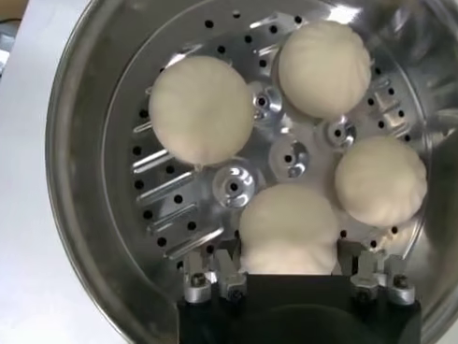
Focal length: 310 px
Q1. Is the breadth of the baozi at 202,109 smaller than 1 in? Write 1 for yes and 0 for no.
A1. 0

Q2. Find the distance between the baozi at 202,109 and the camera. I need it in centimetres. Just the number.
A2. 20.3

